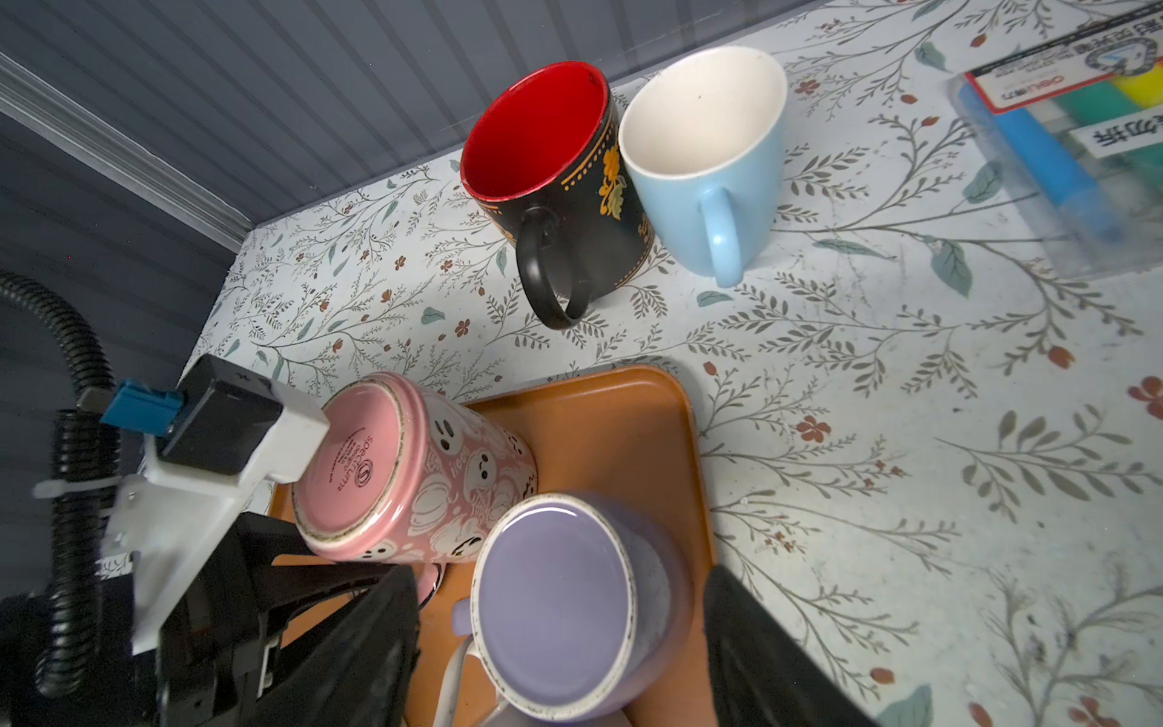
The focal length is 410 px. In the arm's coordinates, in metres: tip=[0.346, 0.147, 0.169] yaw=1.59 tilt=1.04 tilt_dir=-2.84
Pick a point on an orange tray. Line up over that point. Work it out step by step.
Orange tray: at (598, 428)
Going straight down, the gripper lands at: (638, 590)
Error right in the image ≈ -0.040 m
Error up in the image ≈ 0.092 m
Image right, in the arm's axes = (cos(yaw), sin(yaw)) = (cos(1.59), sin(1.59)) = (-0.019, 1.000)
Image up, in the arm's axes = (-sin(yaw), cos(yaw)) = (-1.000, -0.019)
Move = error right × image right + error up × image up = -0.040 × (-0.019, 1.000) + 0.092 × (-1.000, -0.019) = (-0.091, -0.042) m
New position = tip + move = (0.346, 0.147) + (-0.091, -0.042) = (0.255, 0.105) m
Length of the move = √((-0.091)² + (-0.042)²) = 0.100 m
Lined up to begin with (within 0.02 m)? 0.100 ≥ 0.02, so no
